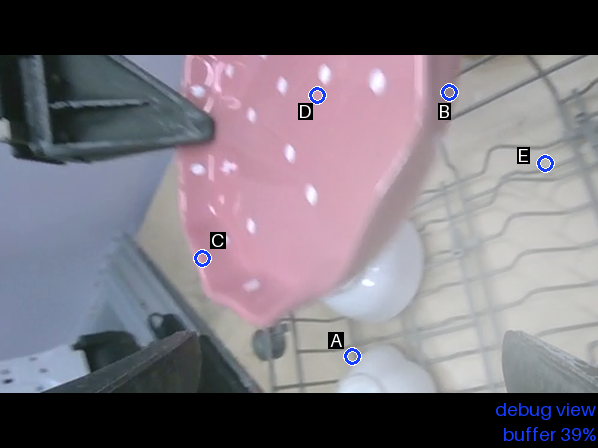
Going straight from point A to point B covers 39.8 cm.
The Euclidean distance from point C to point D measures 9.7 cm.
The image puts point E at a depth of 40.7 cm.
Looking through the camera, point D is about 19.8 cm away.
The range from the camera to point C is 24.8 cm.
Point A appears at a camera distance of 50.8 cm.
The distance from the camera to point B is 14.7 cm.
